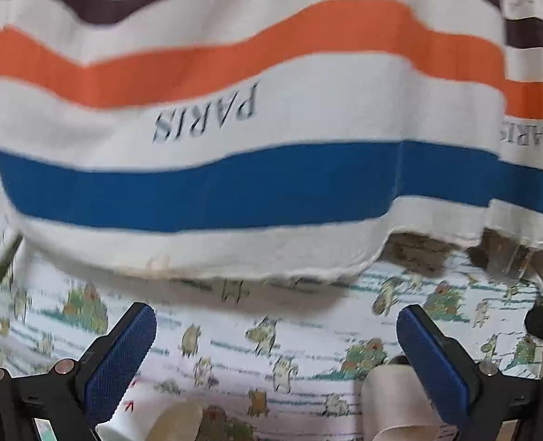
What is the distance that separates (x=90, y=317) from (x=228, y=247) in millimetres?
255

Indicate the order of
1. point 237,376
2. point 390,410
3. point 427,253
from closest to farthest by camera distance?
point 390,410, point 237,376, point 427,253

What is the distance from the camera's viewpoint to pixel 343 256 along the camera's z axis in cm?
23.1

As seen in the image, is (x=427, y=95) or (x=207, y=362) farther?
(x=207, y=362)

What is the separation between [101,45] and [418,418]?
21.24 inches

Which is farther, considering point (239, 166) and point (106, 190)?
point (106, 190)

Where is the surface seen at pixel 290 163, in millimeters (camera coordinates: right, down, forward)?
(15, -43, 213)

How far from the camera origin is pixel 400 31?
7.91 inches

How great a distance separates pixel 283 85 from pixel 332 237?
0.427 feet

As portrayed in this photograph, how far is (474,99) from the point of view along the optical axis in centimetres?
24.3

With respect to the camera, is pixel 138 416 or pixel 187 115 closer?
pixel 138 416

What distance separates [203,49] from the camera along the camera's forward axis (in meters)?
0.264

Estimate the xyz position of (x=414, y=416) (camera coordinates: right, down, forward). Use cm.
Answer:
(13.3, 18.3, 19.7)

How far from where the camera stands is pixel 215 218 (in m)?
0.231

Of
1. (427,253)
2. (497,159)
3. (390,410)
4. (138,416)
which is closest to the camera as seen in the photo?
(138,416)

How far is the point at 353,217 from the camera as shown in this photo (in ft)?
0.732

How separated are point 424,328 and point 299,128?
170 mm

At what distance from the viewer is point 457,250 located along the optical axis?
0.458 m

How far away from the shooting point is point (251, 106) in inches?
9.24

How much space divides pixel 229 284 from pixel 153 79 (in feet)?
0.833

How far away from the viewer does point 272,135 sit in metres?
0.218

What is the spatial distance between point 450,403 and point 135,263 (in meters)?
0.265

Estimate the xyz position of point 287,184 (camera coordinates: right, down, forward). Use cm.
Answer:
(1.2, -2.7, 21.5)
